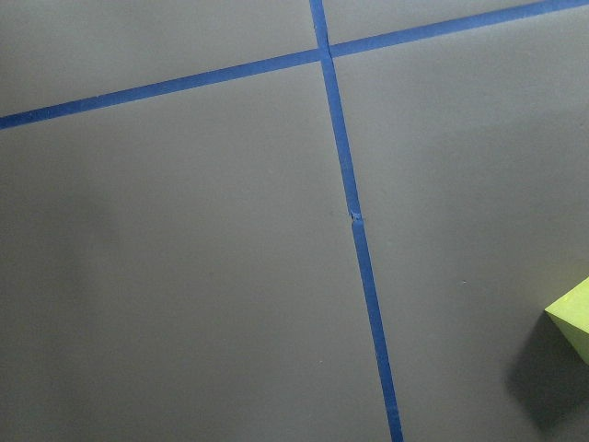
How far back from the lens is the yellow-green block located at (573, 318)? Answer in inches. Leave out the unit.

12.8

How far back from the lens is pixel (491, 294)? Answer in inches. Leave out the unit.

13.8

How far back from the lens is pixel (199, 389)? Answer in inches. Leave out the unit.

14.4

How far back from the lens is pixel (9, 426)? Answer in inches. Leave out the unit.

14.8

